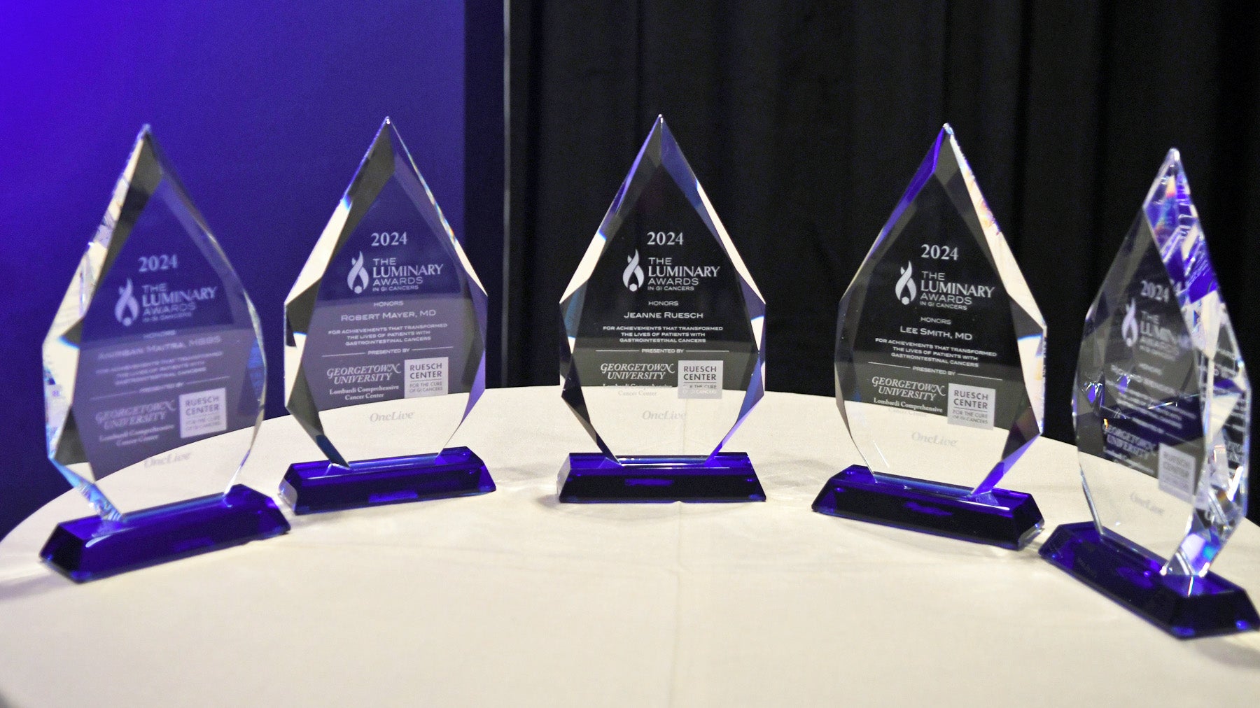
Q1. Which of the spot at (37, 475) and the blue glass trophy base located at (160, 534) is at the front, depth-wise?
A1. blue glass trophy base located at (160, 534)

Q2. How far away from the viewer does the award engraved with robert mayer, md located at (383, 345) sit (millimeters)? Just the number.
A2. 998

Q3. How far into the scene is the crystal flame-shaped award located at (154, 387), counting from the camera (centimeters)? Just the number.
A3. 90

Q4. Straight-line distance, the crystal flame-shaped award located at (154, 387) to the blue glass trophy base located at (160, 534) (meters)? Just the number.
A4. 0.09

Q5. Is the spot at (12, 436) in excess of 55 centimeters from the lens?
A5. yep

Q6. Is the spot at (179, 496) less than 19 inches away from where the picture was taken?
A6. nope

